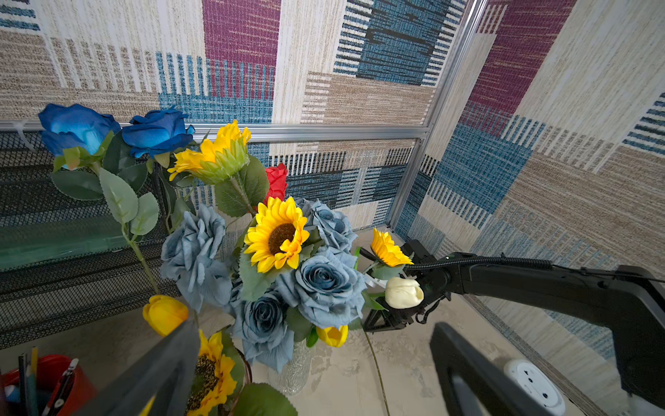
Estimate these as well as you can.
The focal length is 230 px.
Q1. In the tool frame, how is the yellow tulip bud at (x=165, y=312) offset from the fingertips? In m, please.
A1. 0.164 meters left, 0.119 meters down, 0.106 meters forward.

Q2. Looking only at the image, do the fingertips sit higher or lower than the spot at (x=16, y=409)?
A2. Higher.

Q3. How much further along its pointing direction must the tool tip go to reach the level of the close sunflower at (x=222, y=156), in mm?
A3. 158 millimeters.

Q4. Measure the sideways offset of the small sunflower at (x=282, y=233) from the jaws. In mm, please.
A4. 42 millimeters left.

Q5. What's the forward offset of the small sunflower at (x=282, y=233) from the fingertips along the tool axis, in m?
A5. 0.144 meters.

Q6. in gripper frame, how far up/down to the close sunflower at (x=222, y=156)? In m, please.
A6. 0.023 meters up.

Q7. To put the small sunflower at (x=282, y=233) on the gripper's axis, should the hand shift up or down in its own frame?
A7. Down.

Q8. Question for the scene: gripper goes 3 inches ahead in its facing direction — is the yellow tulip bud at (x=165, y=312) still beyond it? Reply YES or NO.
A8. YES.

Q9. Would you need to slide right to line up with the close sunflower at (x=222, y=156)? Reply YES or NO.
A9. NO.

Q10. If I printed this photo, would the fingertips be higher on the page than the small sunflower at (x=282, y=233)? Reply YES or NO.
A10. NO.

